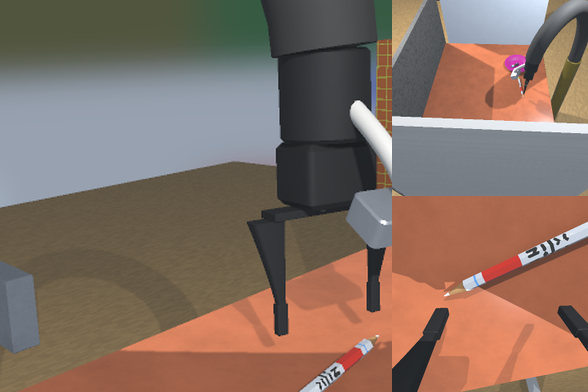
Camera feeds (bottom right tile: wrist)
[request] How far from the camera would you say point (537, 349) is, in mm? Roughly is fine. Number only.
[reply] 161
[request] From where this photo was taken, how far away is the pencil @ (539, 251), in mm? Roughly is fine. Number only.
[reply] 101
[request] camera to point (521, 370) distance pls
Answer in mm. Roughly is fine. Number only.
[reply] 177
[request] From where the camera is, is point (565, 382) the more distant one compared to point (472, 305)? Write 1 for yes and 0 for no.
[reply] 1
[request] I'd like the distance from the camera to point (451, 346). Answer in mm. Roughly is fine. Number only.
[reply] 156
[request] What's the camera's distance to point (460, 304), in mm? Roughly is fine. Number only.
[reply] 131
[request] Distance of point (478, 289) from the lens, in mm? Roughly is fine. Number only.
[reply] 125
